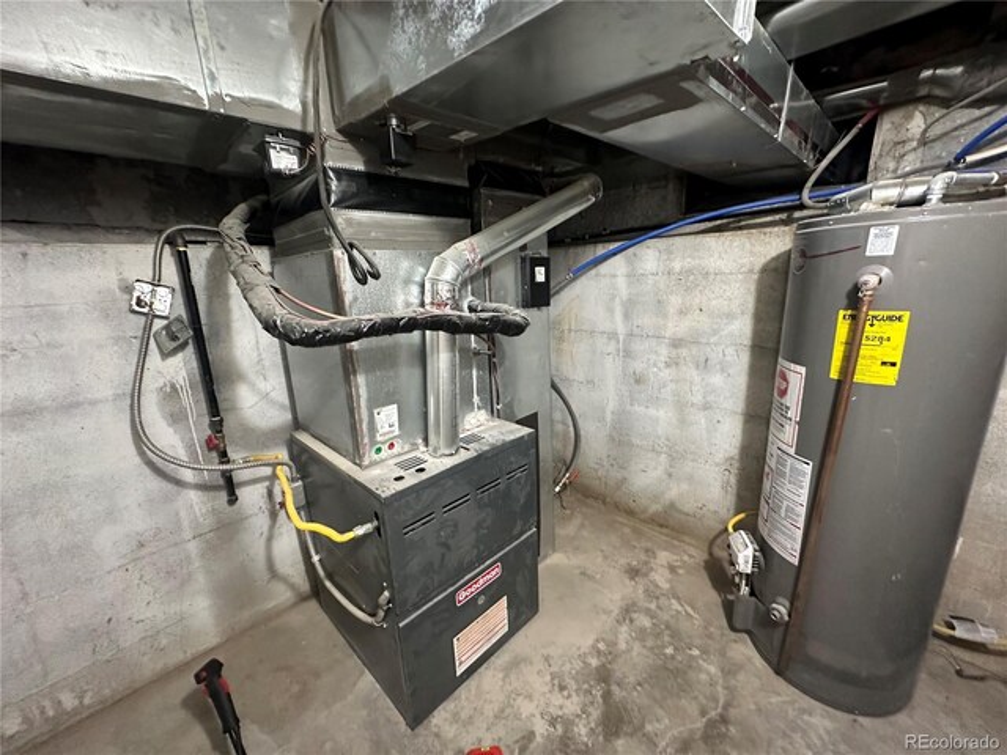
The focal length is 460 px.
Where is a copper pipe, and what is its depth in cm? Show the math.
Position in the image: (826, 466)
Edge pixels: (782, 670), (870, 274)
Span in the image = √((870 − 782)² + (670 − 274)²) = 406 px
Real span ≈ 100.0 cm
Depth = focal length × real span ÷ span in the image = 460 × 100.0 ÷ 406 = 113.3 cm
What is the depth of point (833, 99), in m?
1.407
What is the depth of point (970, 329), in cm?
101.1
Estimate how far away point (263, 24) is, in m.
0.966
